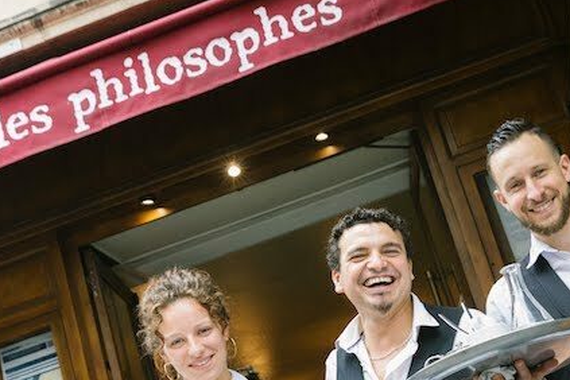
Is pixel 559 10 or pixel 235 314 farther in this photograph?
pixel 235 314

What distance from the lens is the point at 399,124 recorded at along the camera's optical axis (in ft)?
20.5

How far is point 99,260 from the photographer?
7.07 meters

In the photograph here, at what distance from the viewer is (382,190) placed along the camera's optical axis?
26.7 feet

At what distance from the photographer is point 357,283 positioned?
250 centimetres

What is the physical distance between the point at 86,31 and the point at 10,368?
7.46ft

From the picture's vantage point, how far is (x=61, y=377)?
647cm

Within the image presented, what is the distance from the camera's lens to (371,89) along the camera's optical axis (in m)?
6.24

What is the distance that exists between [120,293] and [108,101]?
8.23 feet

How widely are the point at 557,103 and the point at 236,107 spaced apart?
6.68ft

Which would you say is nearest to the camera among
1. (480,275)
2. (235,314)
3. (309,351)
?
(480,275)

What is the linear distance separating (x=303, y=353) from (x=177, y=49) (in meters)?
9.00

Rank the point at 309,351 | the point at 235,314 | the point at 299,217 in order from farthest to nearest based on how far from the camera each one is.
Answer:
the point at 309,351, the point at 235,314, the point at 299,217

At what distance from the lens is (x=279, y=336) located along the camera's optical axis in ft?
41.3

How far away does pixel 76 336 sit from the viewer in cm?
644

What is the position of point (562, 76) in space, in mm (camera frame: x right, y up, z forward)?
(1717, 708, 5984)

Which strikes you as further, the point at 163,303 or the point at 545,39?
the point at 545,39

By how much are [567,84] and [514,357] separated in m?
4.38

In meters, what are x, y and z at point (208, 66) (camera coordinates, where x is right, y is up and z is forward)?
(-0.38, 0.62, 5.17)

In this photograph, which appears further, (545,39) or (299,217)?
(299,217)

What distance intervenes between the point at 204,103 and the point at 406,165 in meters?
1.82

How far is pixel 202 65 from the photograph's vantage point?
5.18m

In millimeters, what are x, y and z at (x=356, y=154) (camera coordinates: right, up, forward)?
(528, 259, 7204)
